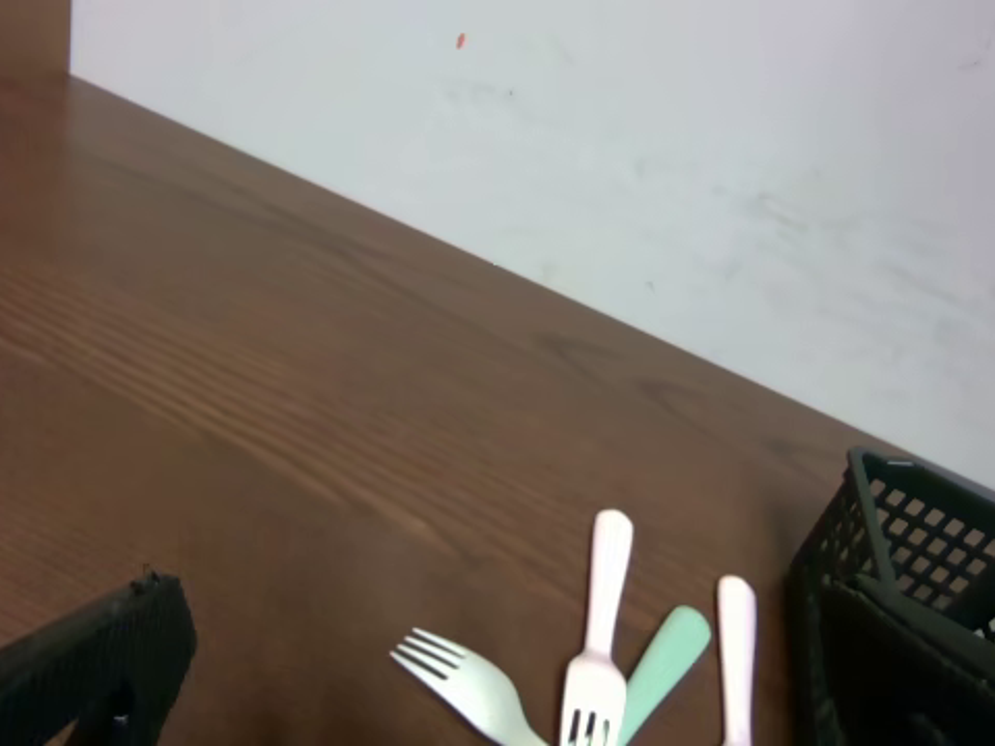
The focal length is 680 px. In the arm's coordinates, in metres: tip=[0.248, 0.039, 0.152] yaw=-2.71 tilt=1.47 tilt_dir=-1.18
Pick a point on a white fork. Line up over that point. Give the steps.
White fork: at (598, 684)
Where the gripper would land: below the picture
Gap right in the picture ≈ 0.113 m
Gap up in the picture ≈ 0.117 m
Picture right, in the arm's axes = (cos(yaw), sin(yaw)) = (cos(-2.71), sin(-2.71)) = (-0.908, -0.418)
Picture up, in the arm's axes = (-sin(yaw), cos(yaw)) = (0.418, -0.908)
Move = gap right · picture right + gap up · picture up = 0.113 · (-0.908, -0.418) + 0.117 · (0.418, -0.908) = (-0.054, -0.153) m
Goal = tip + move = (0.248, 0.039) + (-0.054, -0.153) = (0.194, -0.114) m
Length of the move = √((-0.054)² + (-0.153)²) = 0.162 m
Lined up before moving (within 0.02 m)? 0.162 ≥ 0.02, so no
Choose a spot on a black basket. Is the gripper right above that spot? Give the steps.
Black basket: at (915, 531)
Where the gripper would land: below the picture
Gap right in the picture ≈ 0.297 m
Gap up in the picture ≈ 0.215 m
Picture right, in the arm's axes = (cos(yaw), sin(yaw)) = (cos(-2.71), sin(-2.71)) = (-0.908, -0.418)
Picture up, in the arm's axes = (-sin(yaw), cos(yaw)) = (0.418, -0.908)
Move = gap right · picture right + gap up · picture up = 0.297 · (-0.908, -0.418) + 0.215 · (0.418, -0.908) = (-0.180, -0.319) m
Goal = tip + move = (0.248, 0.039) + (-0.180, -0.319) = (0.068, -0.280) m
Length of the move = √((-0.180)² + (-0.319)²) = 0.366 m
Lined up (within 0.02 m)? 0.366 ≥ 0.02, so no
